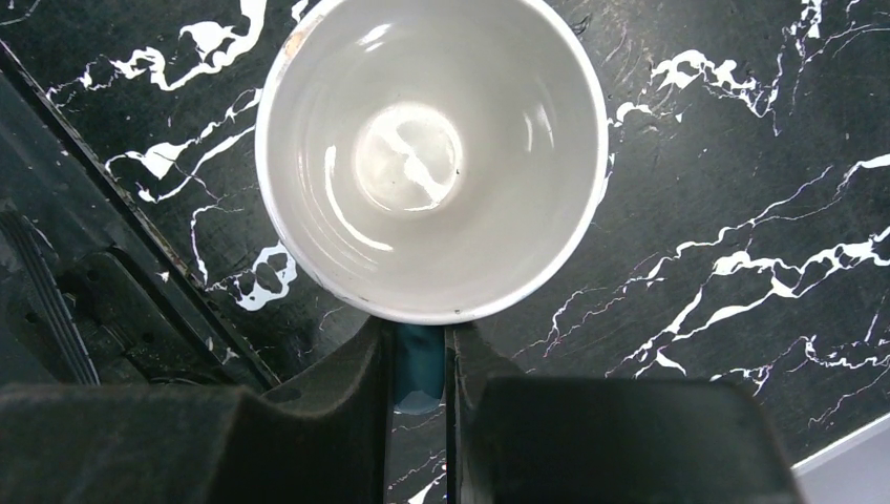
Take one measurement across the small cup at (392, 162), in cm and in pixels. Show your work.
Real span ≈ 7.9 cm
Endpoints: (256, 162), (605, 162)
Span in pixels = 605 - 256 = 349 px
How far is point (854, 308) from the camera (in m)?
0.256
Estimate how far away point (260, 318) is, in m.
0.240
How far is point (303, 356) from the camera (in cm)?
24.6
